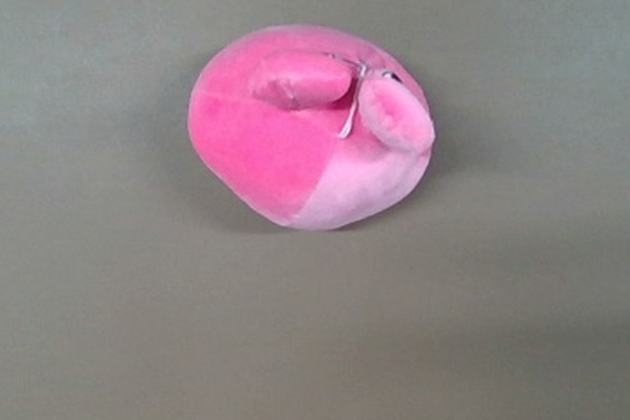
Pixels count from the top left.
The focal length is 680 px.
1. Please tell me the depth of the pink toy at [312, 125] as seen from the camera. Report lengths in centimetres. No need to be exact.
45 centimetres.
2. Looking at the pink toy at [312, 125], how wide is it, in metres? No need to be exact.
0.17 metres.
